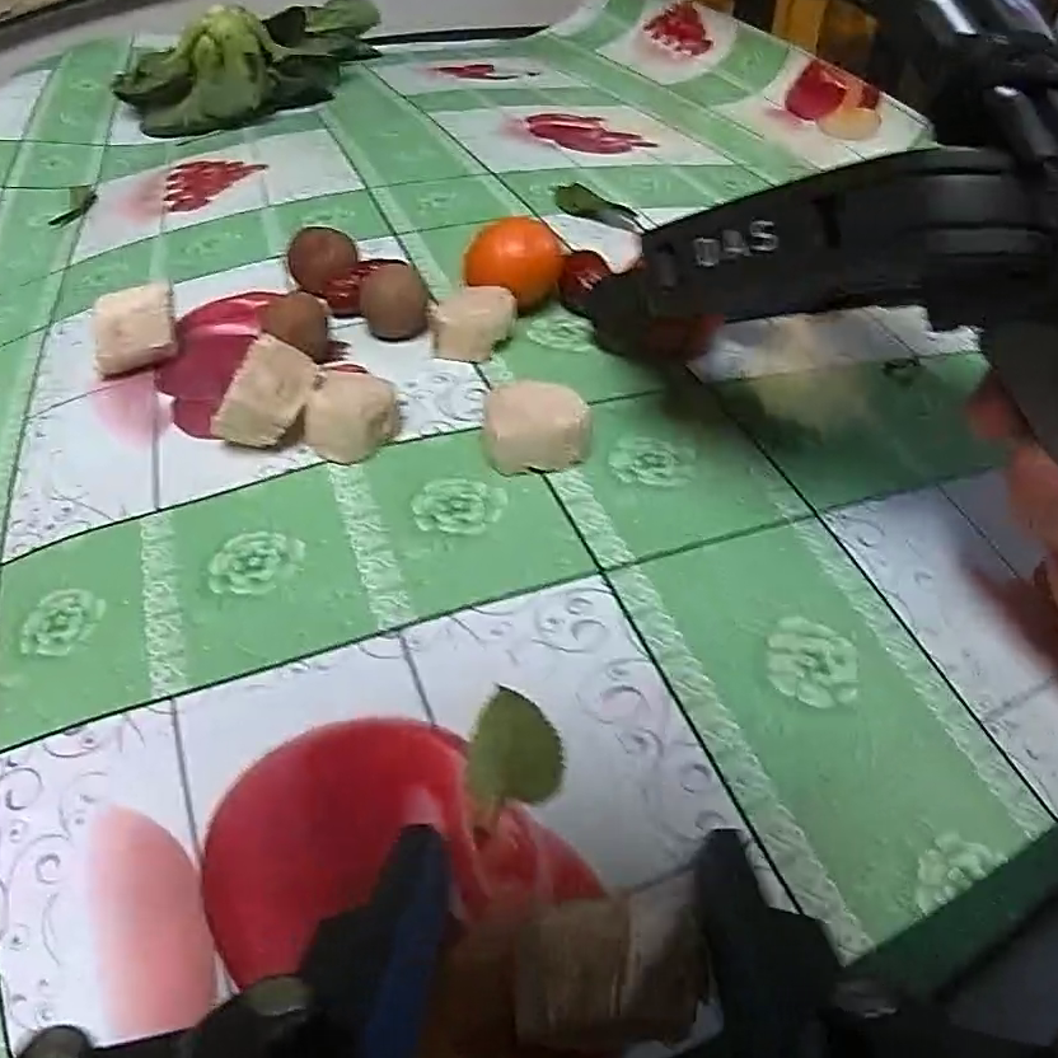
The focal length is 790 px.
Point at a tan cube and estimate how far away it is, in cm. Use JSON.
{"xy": [132, 322], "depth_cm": 19.3}
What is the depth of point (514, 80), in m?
0.466
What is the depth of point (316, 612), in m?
0.158
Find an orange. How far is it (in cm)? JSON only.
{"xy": [514, 252], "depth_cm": 21.7}
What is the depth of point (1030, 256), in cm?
9.7
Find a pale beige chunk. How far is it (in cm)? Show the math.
Location: (534, 425)
Opposite edges: (483, 427), (589, 427)
Size in pixels = 589 - 483 = 106 px
Actual size ≈ 2.5 cm
Depth = focal length · actual size / size in pixels = 790 · 2.5 / 106 = 18.6 cm
